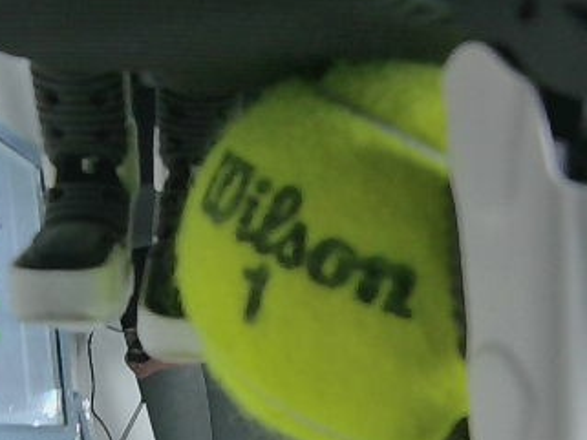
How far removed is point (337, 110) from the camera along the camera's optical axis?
0.118 meters

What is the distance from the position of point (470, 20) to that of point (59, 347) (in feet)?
2.880

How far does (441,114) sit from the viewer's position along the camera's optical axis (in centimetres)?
11.6

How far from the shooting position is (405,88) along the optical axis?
11.8 centimetres

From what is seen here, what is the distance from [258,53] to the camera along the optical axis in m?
0.109

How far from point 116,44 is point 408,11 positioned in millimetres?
35

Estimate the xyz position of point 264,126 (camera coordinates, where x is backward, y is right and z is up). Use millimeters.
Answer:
(-122, -4, 13)

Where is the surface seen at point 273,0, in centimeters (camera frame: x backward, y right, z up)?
(-9.5, -0.2, 2.4)

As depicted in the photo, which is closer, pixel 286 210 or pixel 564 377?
pixel 564 377

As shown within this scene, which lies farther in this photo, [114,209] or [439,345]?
[114,209]

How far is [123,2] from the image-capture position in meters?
0.099

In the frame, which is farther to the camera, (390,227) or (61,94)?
(61,94)

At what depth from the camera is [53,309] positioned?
16.5 centimetres

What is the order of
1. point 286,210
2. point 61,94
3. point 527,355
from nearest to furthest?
point 527,355
point 286,210
point 61,94

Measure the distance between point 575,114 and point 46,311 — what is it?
0.113 metres

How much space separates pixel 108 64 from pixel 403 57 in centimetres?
3.8

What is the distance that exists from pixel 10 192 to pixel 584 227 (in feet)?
2.757

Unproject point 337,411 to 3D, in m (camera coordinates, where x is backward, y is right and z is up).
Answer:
(-0.118, 0.006, -0.027)

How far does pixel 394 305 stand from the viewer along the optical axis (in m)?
0.113

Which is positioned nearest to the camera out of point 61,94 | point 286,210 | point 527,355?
point 527,355

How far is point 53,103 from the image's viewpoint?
0.553 feet

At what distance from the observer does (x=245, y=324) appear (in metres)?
0.129

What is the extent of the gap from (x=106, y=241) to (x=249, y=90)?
0.060 m
